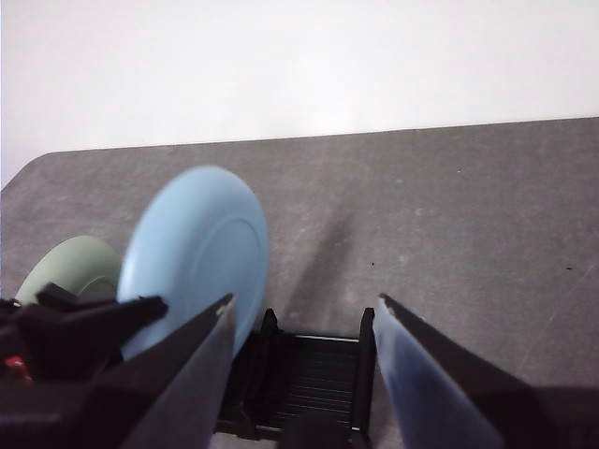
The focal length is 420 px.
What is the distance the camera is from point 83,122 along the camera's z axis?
884mm

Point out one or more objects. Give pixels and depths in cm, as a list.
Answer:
- rack (313, 373): 47.1 cm
- blue plate (197, 248): 32.2 cm
- green plate (71, 267): 41.8 cm

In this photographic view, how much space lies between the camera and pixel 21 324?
0.24 m

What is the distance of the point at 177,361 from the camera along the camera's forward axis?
0.09m

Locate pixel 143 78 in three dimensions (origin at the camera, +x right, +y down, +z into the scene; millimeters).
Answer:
(-299, -267, 778)

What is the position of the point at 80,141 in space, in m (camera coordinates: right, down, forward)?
(-0.496, -0.179, 0.928)

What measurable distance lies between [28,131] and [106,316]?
0.87 m

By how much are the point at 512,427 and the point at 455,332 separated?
0.44 metres

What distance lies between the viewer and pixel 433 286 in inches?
20.33

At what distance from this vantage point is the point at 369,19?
627 millimetres

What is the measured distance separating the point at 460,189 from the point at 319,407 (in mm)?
362

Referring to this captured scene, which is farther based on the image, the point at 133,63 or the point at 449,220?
the point at 133,63

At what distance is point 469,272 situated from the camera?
51.8cm

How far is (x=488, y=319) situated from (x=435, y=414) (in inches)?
16.91

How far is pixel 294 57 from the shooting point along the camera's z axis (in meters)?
0.69

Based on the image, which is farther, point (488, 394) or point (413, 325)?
point (413, 325)

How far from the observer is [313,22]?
647mm

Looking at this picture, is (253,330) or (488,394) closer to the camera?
(488,394)
